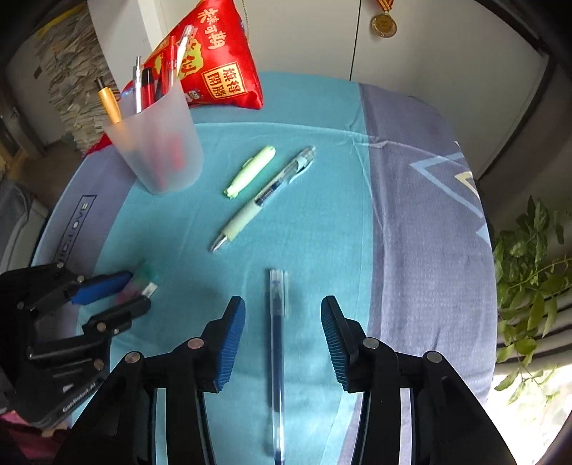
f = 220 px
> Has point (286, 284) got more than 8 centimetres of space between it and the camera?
Yes
